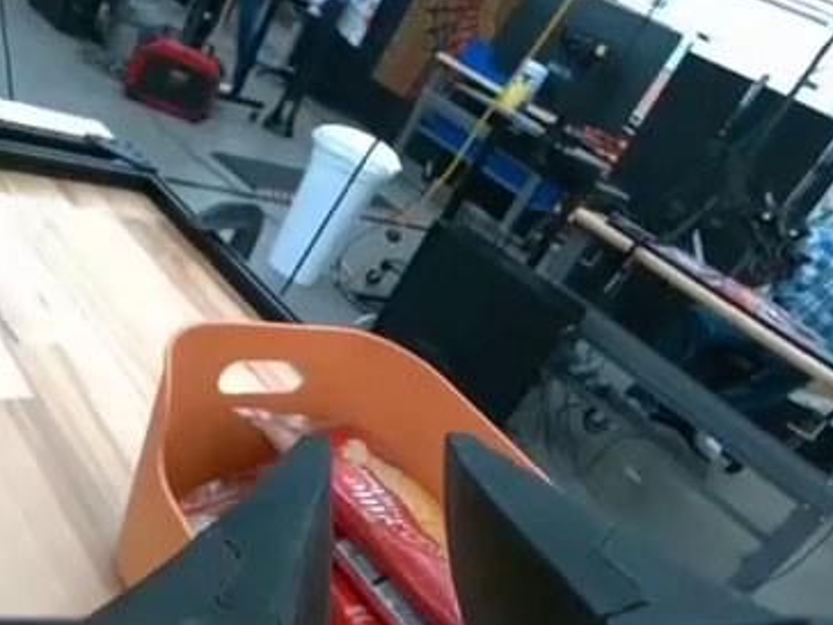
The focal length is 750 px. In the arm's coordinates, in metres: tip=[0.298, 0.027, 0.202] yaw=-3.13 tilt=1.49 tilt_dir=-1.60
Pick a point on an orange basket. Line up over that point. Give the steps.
Orange basket: at (367, 385)
Spot straight below the gripper: below the picture
Gap right in the picture ≈ 0.076 m
Gap up in the picture ≈ 0.283 m
Picture right, in the arm's axes = (cos(yaw), sin(yaw)) = (cos(-3.13), sin(-3.13)) = (-1.000, -0.012)
Picture up, in the arm's axes = (-sin(yaw), cos(yaw)) = (0.012, -1.000)
Move = gap right · picture right + gap up · picture up = 0.076 · (-1.000, -0.012) + 0.283 · (0.012, -1.000) = (-0.073, -0.284) m
Goal = tip + move = (0.298, 0.027) + (-0.073, -0.284) = (0.225, -0.257) m
Distance to move = √((-0.073)² + (-0.284)²) = 0.293 m
Lined up already (within 0.02 m)? 0.293 ≥ 0.02, so no
